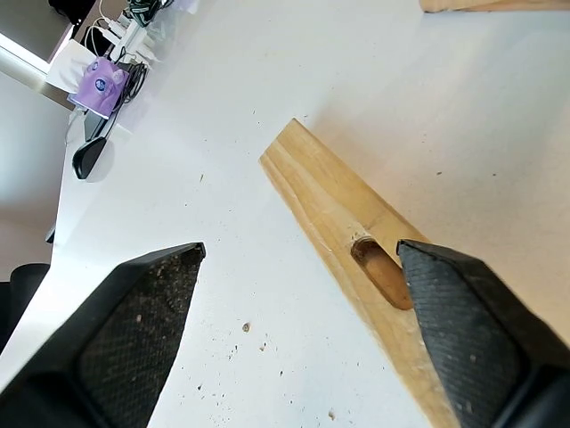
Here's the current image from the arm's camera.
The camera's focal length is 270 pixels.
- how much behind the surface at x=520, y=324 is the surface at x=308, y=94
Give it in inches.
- 6.3 inches
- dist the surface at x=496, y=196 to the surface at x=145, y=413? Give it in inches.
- 5.5 inches
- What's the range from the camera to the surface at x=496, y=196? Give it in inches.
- 4.4 inches
